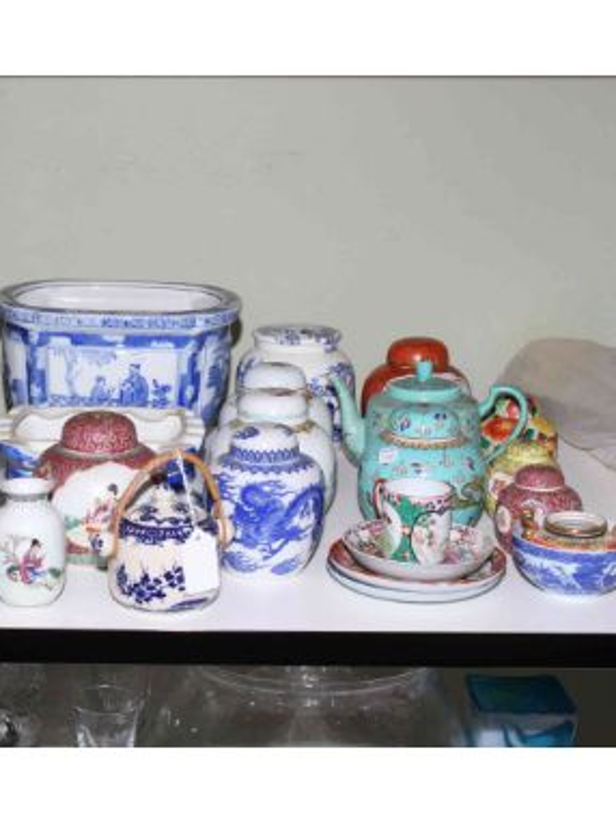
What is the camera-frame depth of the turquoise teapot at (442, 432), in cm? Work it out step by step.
Edge pixels: (341, 420), (528, 420)
Physical span across the line of sight ~ 17.0 cm
Apparent span = 528 - 341 = 187 px
Focal length ~ 1410 px
Distance = focal length * physical span / apparent span = 1410 * 17.0 / 187 = 128.2 cm
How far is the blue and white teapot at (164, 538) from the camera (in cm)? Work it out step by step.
Edge pixels: (162, 481), (162, 612)
Physical span across the line of sight ~ 10.5 cm
Apparent span = 612 - 481 = 131 px
Distance = focal length * physical span / apparent span = 1410 * 10.5 / 131 = 113.0 cm
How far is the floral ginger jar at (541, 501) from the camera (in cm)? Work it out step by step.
Edge pixels: (496, 537), (576, 490)
Physical span across the line of sight ~ 8.2 cm
Apparent span = sqrt((576 - 496)**2 + (537 - 490)**2) = 93 px
Distance = focal length * physical span / apparent span = 1410 * 8.2 / 93 = 124.3 cm
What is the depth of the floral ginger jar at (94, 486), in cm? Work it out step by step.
Edge pixels: (132, 421), (68, 557)
Physical span across the line of sight ~ 12.9 cm
Apparent span = sqrt((132 - 68)**2 + (557 - 421)**2) = 150 px
Distance = focal length * physical span / apparent span = 1410 * 12.9 / 150 = 121.3 cm
